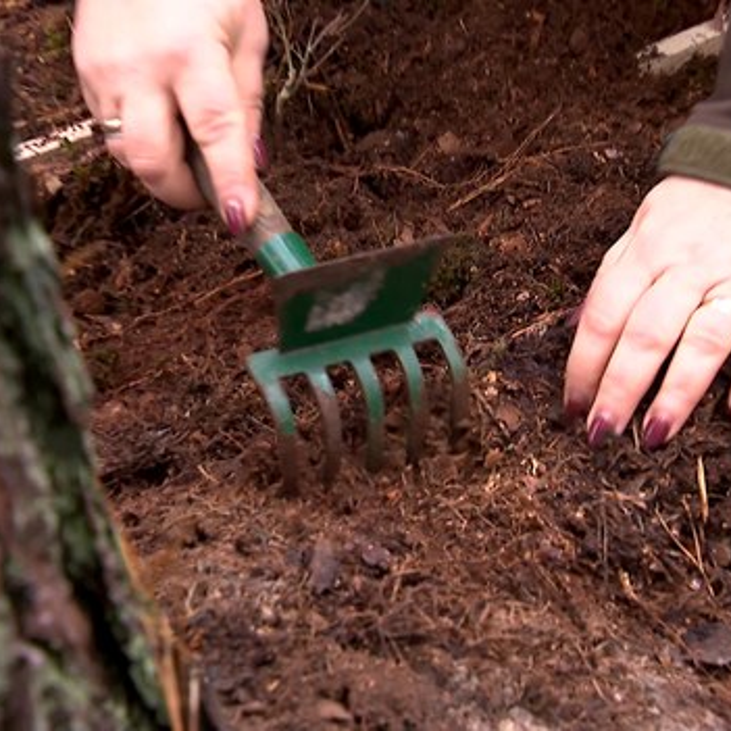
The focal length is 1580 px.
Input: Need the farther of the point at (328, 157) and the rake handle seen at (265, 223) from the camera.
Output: The point at (328, 157), by depth.
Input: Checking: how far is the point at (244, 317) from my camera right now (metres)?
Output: About 0.869 m from the camera.
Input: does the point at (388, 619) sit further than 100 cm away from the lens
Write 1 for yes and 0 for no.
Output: 0
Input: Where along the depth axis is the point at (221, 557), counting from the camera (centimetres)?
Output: Maybe 68.7 cm.
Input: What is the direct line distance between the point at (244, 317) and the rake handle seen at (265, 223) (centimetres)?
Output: My estimate is 11.2 cm.
